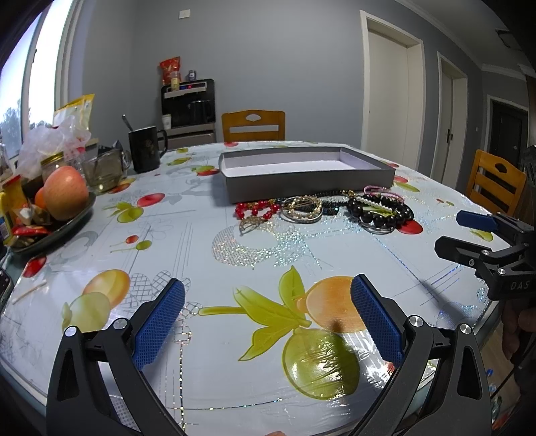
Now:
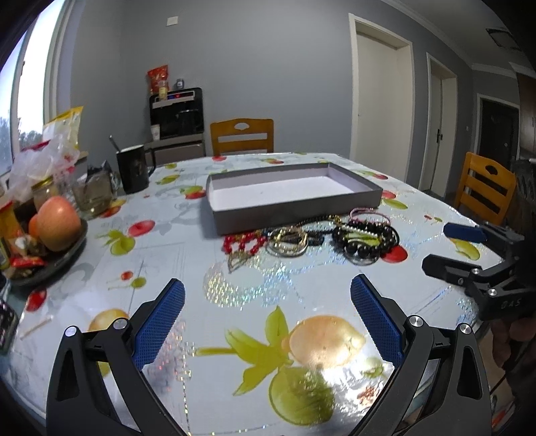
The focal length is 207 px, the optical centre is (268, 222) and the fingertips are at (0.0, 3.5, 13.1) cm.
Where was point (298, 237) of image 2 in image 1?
[312, 204]
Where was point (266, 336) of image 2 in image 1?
[279, 296]
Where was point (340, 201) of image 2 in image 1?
[353, 177]
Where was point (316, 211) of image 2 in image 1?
[330, 185]
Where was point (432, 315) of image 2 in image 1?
[450, 288]
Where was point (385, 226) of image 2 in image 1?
[399, 202]
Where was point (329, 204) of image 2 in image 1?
[342, 180]
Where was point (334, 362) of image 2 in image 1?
[357, 326]
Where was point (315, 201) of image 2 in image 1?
[329, 173]
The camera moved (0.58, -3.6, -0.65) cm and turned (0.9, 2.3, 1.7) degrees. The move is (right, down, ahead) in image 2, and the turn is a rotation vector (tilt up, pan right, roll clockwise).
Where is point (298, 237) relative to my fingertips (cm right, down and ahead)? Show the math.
Same point in image 1: (312, 204)
Lens distortion: small
With the camera's turn undone = (312, 204) rotated by (-0.9, -2.3, -1.7) degrees = (303, 206)
Parallax in y = 206 − 237 = -31 px
Pixels from centre = 206 − 222 = -16 px
Depth = (focal length × move down − pixels from centre × move ahead) ÷ parallax = (207 × (-3.6) − (-16) × (-0.65)) ÷ (-31) = (-745.2 − 10.4) ÷ (-31) = -755.6 ÷ (-31) = 24.4 cm
Right of the camera = (x − centre x) × depth ÷ focal length = (298 − 268) × 24.4 ÷ 207 = 3.5 cm
Down from the camera = (y − centre y) × depth ÷ focal length = (237 − 222) × 24.4 ÷ 207 = 1.8 cm
From the fingertips = (right, down, depth) − fingertips = (3.5, 1.8, 24.4) − (0.0, 3.5, 13.1) = (3.5, -1.7, 11.3) cm
Would the fingertips close on that exact spot? no
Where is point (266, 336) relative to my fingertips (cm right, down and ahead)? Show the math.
Same point in image 1: (279, 296)
Lens distortion: too large to triangulate
Depth by eye ≈ 14.5 cm
Right of the camera ≈ -0.2 cm
Down from the camera ≈ 9.0 cm
From the fingertips = (right, down, depth) − fingertips = (-0.2, 9.0, 14.5) − (0.0, 3.5, 13.1) = (-0.2, 5.5, 1.4) cm
Would the fingertips close on that exact spot? no
